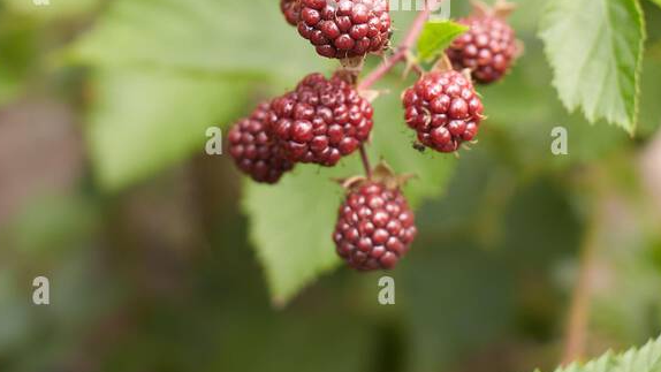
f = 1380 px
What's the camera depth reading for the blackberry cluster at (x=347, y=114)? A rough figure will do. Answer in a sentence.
The range from the camera to the blackberry cluster at (x=347, y=114) is 22 cm.
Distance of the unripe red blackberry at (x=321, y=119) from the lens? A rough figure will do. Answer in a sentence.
The distance from the camera to the unripe red blackberry at (x=321, y=119) is 21 cm.
